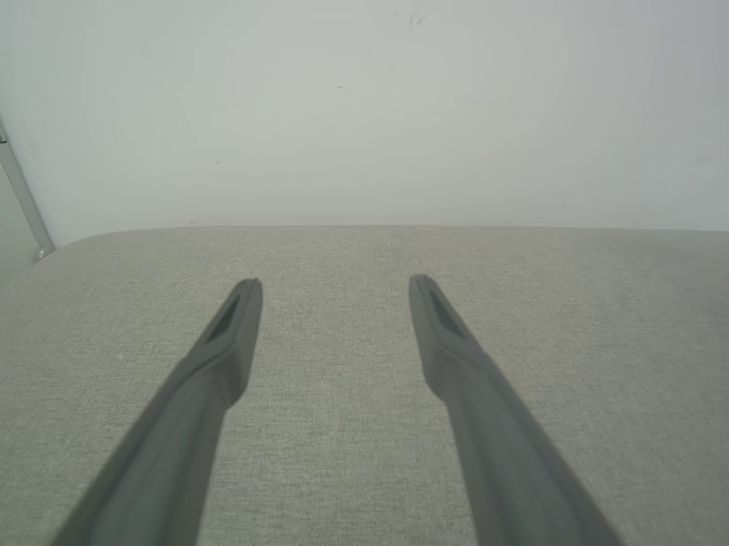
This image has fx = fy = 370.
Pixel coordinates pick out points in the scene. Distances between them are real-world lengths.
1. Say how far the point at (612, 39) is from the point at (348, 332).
60.2 cm.
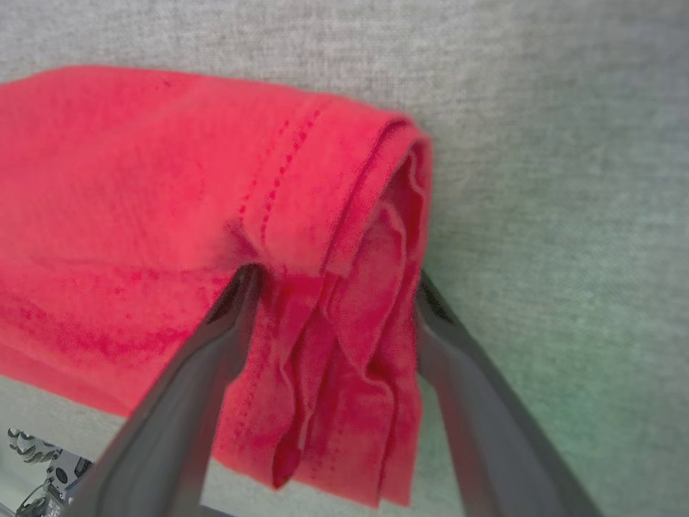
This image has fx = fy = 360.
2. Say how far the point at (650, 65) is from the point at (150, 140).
10.9 cm.
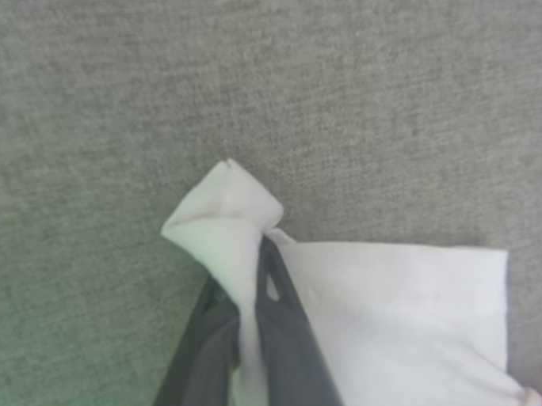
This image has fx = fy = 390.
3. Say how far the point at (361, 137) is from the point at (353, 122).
0.4 cm.
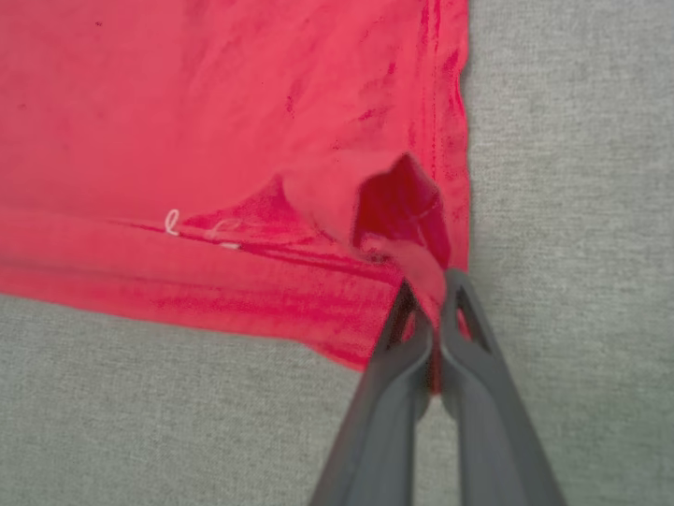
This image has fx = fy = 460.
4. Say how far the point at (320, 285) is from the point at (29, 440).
15.1 cm.
